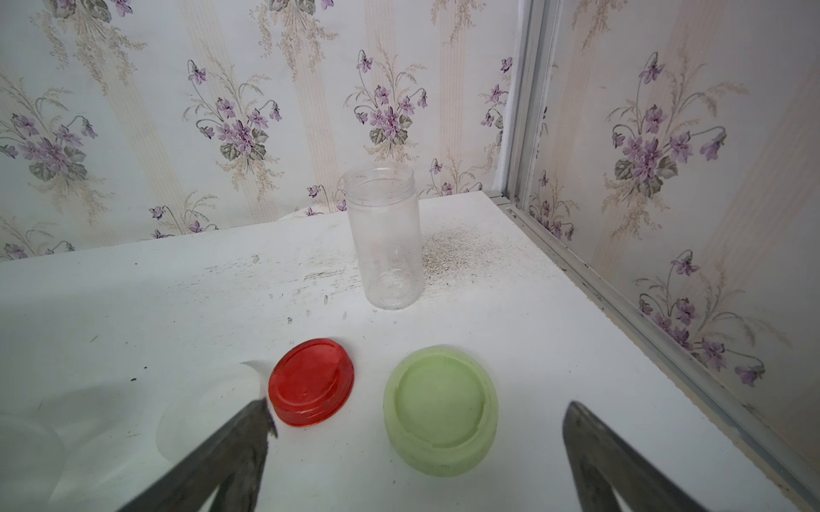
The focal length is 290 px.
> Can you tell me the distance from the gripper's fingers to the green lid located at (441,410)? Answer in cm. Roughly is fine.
About 12 cm.
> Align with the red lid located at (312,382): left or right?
left
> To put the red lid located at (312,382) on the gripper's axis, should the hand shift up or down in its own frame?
In the gripper frame, the vertical direction toward the red lid located at (312,382) is down.
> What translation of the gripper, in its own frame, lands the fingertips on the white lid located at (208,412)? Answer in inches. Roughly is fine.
Measured from the fingertips in the tool frame, the white lid located at (208,412) lies 6 in to the left, 4 in down and 3 in forward.
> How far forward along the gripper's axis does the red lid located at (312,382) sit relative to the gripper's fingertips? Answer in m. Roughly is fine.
About 0.09 m, forward only.
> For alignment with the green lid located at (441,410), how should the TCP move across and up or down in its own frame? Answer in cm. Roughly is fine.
Shift 2 cm to the right and 9 cm down.
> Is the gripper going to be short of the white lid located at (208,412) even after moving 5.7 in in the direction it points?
no
